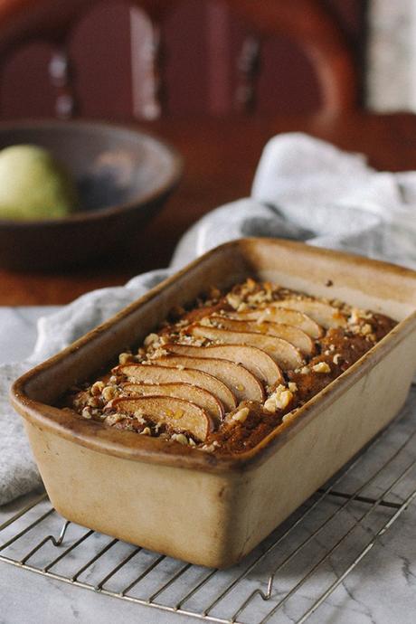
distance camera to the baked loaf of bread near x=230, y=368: 85.0 cm
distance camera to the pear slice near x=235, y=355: 86.9 cm
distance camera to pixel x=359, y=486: 87.0 cm
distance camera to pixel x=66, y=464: 78.9 cm
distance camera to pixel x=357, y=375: 82.2 cm
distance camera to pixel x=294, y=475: 79.8 cm
